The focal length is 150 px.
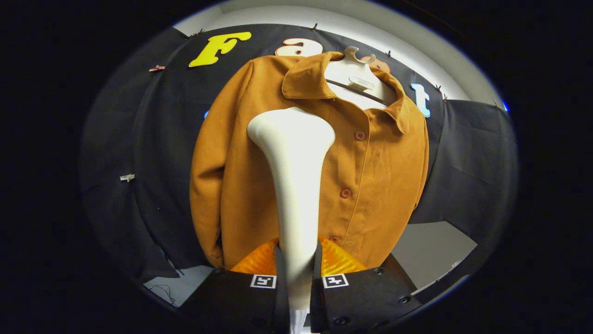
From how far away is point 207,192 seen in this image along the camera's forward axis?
0.606 ft

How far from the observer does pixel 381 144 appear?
0.212 meters

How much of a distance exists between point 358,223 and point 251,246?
0.181 metres

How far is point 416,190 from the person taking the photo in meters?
0.232

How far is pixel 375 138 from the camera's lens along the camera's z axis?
8.16 inches

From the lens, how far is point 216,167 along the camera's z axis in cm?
18.5

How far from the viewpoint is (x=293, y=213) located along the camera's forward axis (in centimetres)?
10.7

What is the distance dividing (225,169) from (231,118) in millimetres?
82

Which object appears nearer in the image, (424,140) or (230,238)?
(230,238)

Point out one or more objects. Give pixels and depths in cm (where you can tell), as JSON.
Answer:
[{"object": "ochre-brown jacket", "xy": [380, 185], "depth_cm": 22.4}, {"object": "white hanger", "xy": [356, 76]}, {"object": "black cloth wall", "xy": [468, 153]}]

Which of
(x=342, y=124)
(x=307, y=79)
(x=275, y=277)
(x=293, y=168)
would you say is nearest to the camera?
(x=275, y=277)

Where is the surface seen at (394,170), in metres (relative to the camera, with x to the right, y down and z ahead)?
(0.162, -0.005, 0.224)

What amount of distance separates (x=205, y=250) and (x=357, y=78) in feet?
1.496

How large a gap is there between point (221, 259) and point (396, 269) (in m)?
0.376

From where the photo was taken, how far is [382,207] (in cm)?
23.1

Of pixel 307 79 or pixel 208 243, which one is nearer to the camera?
pixel 307 79

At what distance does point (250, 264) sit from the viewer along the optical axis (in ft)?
0.271

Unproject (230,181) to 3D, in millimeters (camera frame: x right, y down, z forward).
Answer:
(-94, 12, 189)
